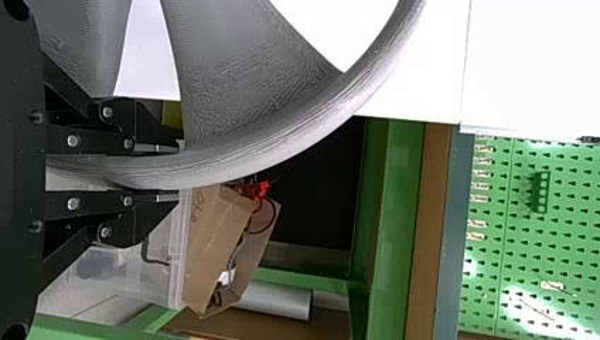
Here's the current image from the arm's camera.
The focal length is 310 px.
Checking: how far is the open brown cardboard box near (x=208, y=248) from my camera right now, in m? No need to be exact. Approximately 0.73 m
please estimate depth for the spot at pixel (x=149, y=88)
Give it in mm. Approximately 439 mm
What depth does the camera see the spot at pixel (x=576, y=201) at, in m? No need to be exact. Approximately 1.15 m
